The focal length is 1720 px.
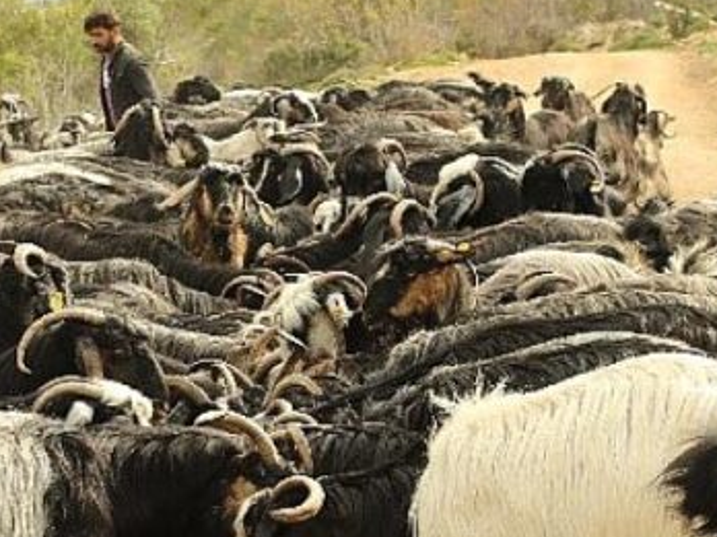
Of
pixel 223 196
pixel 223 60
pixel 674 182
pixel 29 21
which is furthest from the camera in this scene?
pixel 223 60

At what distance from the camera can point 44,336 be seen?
18.3 feet

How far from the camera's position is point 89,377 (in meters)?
5.39

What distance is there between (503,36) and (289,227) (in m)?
24.5

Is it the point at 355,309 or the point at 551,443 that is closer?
the point at 551,443

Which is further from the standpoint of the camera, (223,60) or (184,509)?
(223,60)

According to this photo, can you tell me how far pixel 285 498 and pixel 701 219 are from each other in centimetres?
408

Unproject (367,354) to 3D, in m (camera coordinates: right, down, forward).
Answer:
(0.03, 0.32, 6.38)

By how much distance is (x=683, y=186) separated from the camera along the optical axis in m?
15.8

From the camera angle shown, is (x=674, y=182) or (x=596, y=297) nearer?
(x=596, y=297)

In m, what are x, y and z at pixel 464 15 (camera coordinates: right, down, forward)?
(2.16, -5.18, 35.34)

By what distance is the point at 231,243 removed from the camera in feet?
29.3

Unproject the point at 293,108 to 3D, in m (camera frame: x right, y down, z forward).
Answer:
(-0.55, -1.36, 14.58)

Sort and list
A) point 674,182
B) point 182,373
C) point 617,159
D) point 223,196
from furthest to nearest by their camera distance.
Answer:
point 674,182 > point 617,159 > point 223,196 > point 182,373

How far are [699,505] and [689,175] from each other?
1328cm

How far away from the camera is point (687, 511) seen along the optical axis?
3572mm

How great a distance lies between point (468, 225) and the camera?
30.8 feet

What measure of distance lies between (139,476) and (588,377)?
3.96 ft

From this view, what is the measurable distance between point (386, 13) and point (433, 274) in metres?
28.8

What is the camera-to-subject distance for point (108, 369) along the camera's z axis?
560 cm

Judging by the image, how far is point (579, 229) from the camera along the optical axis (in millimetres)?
8301

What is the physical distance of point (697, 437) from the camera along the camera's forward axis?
403 cm

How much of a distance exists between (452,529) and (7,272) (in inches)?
112
